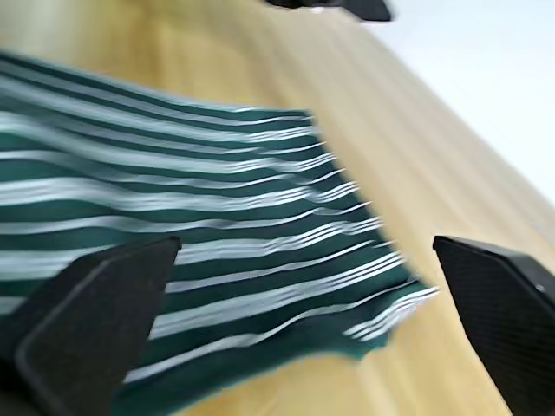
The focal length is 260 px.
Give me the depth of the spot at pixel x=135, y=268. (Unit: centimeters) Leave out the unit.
7

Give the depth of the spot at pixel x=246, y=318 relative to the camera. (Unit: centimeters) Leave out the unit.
15

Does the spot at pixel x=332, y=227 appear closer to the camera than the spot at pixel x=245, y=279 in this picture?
Nope.

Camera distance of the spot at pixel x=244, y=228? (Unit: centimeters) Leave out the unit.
19

